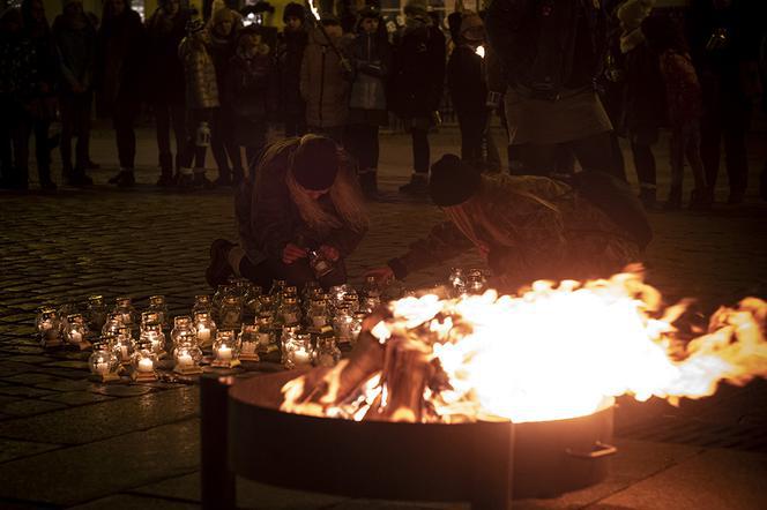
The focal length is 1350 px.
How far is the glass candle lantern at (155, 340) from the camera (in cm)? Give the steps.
Edge pixels: (159, 323), (160, 358)
Physical span ≈ 17.7 cm
Span in pixels = sqrt((160 - 159)^2 + (358 - 323)^2) = 35 px
Distance from the camera = focal length * physical span / span in pixels = 1350 * 17.7 / 35 = 682.7 cm
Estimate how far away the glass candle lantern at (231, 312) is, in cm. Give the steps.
Edge pixels: (230, 295), (230, 329)
Physical span ≈ 19.9 cm
Span in pixels = 329 - 295 = 34 px
Distance from the camera = focal length * physical span / span in pixels = 1350 * 19.9 / 34 = 790.1 cm
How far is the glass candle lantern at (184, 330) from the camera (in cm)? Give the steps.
Edge pixels: (175, 316), (175, 346)
Physical span ≈ 15.0 cm
Span in pixels = 346 - 316 = 30 px
Distance from the camera = focal length * physical span / span in pixels = 1350 * 15.0 / 30 = 675.0 cm
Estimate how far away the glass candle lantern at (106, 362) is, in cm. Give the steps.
Edge pixels: (103, 338), (103, 381)
Physical span ≈ 20.5 cm
Span in pixels = 381 - 338 = 43 px
Distance from the camera = focal length * physical span / span in pixels = 1350 * 20.5 / 43 = 643.6 cm
